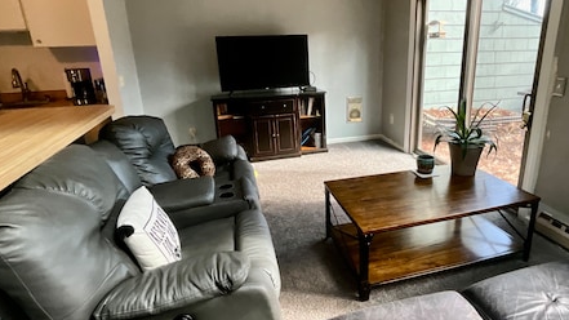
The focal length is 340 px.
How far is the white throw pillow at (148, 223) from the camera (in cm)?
136.0
